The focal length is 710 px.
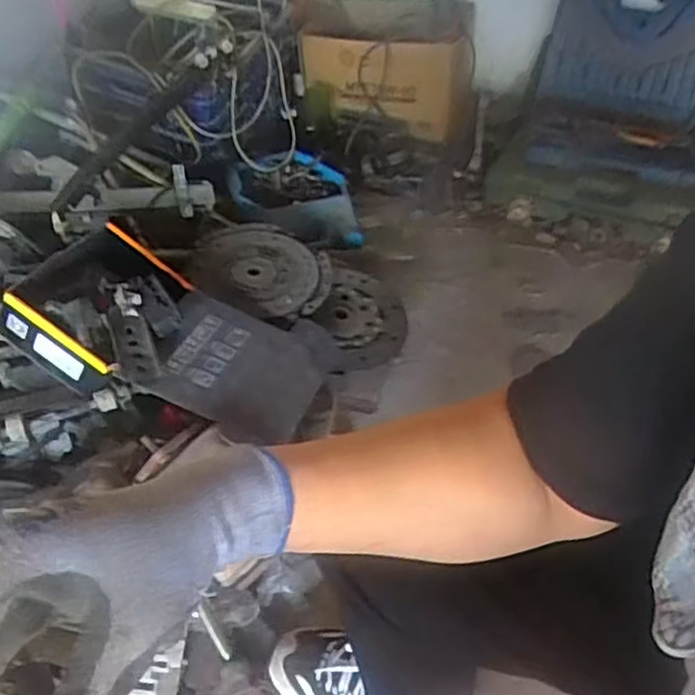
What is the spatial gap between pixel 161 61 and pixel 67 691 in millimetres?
1529

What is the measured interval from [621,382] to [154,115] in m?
1.127

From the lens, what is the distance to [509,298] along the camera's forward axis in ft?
4.546

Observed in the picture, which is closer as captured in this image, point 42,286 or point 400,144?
point 42,286

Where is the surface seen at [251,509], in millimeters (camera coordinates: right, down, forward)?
(-41, 70, 302)

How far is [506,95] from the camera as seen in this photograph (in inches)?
70.62

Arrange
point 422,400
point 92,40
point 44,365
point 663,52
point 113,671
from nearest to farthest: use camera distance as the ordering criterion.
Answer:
point 113,671 < point 44,365 < point 422,400 < point 92,40 < point 663,52

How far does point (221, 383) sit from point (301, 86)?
45.83 inches

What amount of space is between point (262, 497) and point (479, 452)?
12.6 centimetres

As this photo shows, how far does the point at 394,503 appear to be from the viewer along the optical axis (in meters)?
0.346

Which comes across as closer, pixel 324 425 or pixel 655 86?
pixel 324 425

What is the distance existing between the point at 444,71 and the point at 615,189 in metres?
0.470

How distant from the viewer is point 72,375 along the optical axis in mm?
944

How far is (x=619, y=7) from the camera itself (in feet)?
5.395

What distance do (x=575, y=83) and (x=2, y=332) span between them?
1.418 metres

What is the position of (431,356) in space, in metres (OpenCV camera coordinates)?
(0.145, 0.016, 1.223)

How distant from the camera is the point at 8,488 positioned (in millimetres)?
878

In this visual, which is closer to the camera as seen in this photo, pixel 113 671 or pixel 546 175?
pixel 113 671

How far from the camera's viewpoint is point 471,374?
1264mm

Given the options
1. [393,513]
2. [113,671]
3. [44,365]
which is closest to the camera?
[113,671]

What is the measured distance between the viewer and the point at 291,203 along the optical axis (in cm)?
137.1

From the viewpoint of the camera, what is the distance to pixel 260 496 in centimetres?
30.5

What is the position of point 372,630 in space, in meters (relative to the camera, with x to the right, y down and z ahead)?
(0.017, 0.196, 0.476)
